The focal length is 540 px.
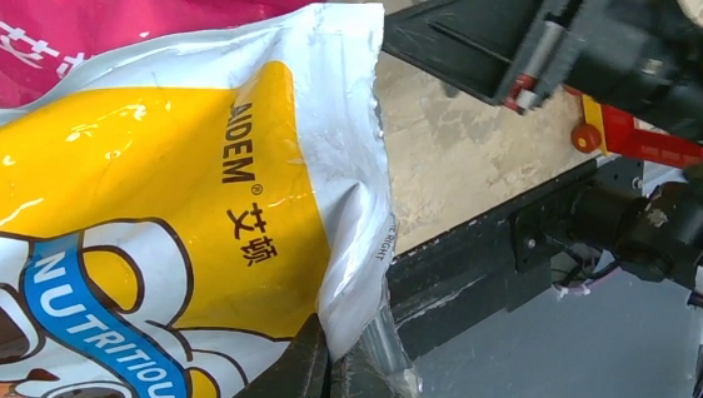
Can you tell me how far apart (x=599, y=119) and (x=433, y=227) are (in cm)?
19.9

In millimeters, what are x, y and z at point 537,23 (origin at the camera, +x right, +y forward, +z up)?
(92, 270, 87)

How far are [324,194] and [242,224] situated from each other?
0.077ft

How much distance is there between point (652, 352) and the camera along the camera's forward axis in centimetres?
76.5

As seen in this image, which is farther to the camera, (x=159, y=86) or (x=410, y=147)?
(x=410, y=147)

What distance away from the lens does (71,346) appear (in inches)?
5.75

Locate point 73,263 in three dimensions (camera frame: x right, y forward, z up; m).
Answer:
(-0.075, 0.145, -0.018)

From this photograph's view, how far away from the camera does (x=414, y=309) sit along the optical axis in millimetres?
490

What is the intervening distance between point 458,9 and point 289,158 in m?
0.186

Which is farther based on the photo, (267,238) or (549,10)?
(549,10)

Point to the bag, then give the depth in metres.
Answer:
[75,219], 0.151 metres

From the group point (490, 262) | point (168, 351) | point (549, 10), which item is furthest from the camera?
point (490, 262)

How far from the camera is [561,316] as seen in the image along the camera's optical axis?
24.14 inches

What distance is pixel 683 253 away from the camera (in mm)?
445

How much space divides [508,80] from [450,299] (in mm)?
272

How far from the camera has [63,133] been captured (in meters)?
0.154

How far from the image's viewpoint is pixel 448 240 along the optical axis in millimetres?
489

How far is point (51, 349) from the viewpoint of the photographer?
0.146 m
